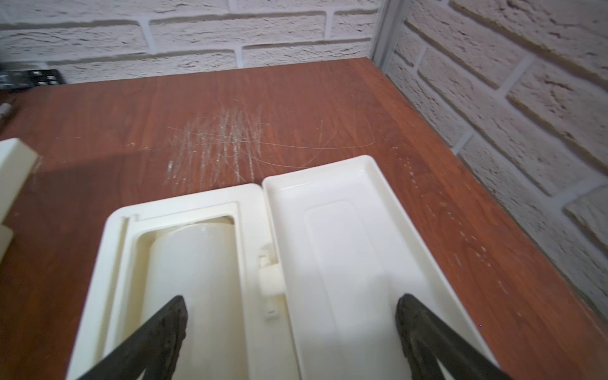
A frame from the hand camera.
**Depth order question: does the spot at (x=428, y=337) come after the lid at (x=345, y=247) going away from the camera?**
No

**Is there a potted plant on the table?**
No, there isn't.

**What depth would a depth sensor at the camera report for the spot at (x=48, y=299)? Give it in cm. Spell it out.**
Fifteen centimetres

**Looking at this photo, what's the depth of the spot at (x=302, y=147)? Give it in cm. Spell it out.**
Twenty-six centimetres

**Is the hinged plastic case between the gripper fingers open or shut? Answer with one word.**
Open

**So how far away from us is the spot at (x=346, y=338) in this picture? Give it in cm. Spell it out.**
Ten centimetres

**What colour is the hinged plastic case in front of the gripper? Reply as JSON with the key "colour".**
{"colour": "white"}

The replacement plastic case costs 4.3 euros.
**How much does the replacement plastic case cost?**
4.3 euros

